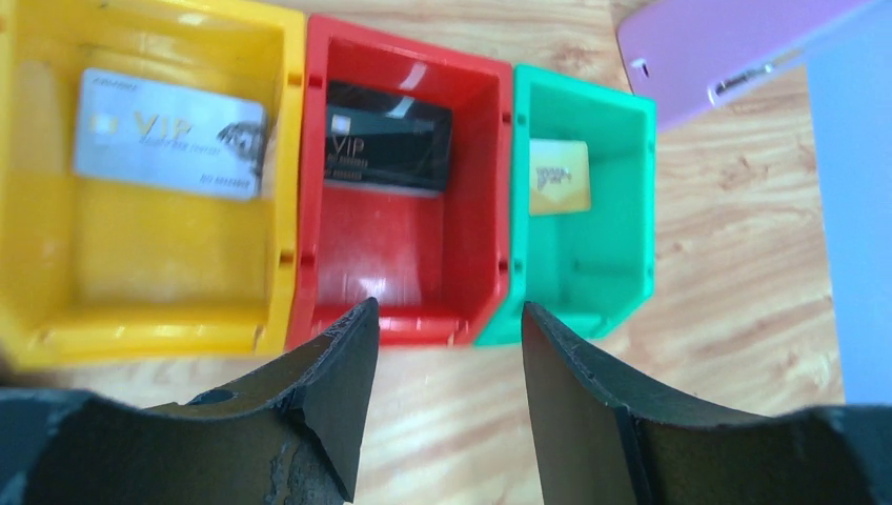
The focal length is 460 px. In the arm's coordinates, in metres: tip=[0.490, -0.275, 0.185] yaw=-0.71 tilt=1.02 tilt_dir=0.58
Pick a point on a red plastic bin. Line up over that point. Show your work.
Red plastic bin: pixel (404, 249)
Spot straight below the gripper: (344, 297)
Error right in the image ~ 0.041 m
Error up in the image ~ 0.034 m
Image right, in the arm's axes = (cos(yaw), sin(yaw)) = (cos(-0.71), sin(-0.71)) = (0.758, -0.652)
Image up, in the arm's axes = (-sin(yaw), cos(yaw)) = (0.652, 0.758)
Move = error right * image right + error up * image up = 0.041 * (0.758, -0.652) + 0.034 * (0.652, 0.758) = (0.053, -0.001) m
Goal = tip + move = (0.490, -0.275) + (0.053, -0.001) = (0.543, -0.276) m
Length of the move = sqrt(0.053**2 + (-0.001)**2) = 0.053 m
Lined up before the move (within 0.02 m)? 0.053 >= 0.02, so no
